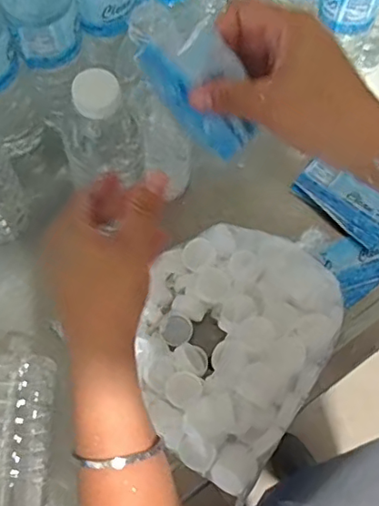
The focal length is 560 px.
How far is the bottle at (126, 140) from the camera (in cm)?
45.0
